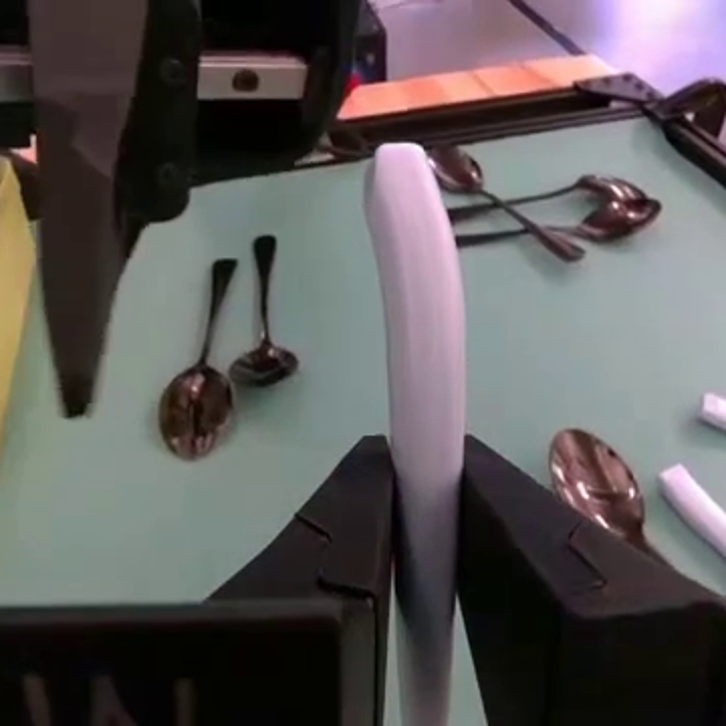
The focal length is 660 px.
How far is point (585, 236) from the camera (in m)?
0.46
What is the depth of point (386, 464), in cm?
9.3
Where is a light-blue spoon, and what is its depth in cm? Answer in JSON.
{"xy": [416, 321], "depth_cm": 8.5}
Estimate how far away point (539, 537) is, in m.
0.07
